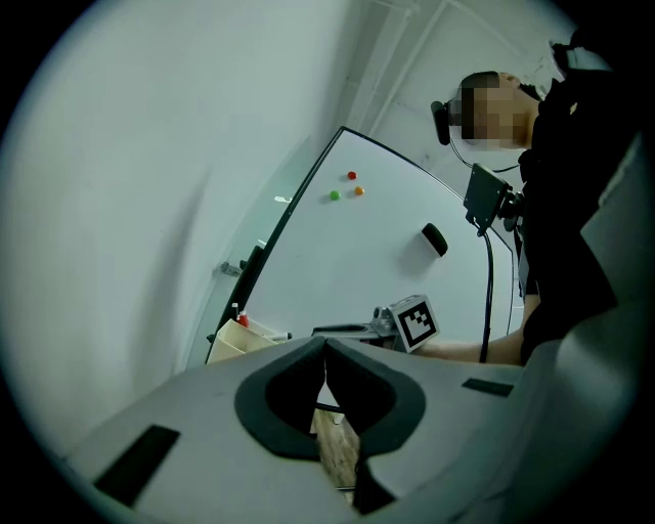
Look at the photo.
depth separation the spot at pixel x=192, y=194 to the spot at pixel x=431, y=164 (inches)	59.4
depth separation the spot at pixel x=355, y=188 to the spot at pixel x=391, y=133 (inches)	55.4
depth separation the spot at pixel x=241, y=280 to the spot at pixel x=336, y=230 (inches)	2.9
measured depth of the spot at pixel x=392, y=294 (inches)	15.4
